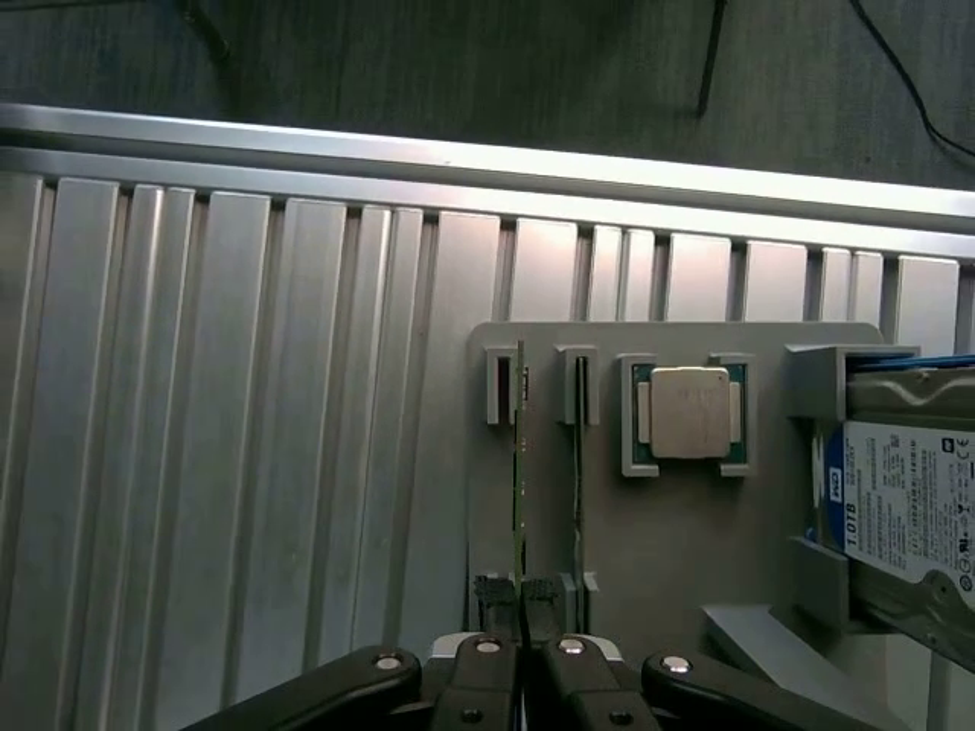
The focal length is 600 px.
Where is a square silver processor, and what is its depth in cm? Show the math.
Position in the image: (689, 416)
Endpoints: (690, 367), (690, 457)
Size in pixels = 457 − 367 = 90 px
True size ≈ 4.3 cm
Depth = focal length × true size ÷ size in pixels = 600 × 4.3 ÷ 90 = 28.7 cm
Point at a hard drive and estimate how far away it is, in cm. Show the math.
Position in the image: (899, 510)
Endpoints: (894, 364), (894, 626)
Size in pixels = 626 − 364 = 262 px
True size ≈ 10.4 cm
Depth = focal length × true size ÷ size in pixels = 600 × 10.4 ÷ 262 = 23.8 cm
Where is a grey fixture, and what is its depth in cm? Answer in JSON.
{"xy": [672, 533], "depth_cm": 29.8}
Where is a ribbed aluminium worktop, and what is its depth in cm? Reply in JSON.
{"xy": [229, 457], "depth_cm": 30.2}
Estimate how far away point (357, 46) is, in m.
1.184
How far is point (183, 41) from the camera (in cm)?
117.7
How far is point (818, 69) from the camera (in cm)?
120.8
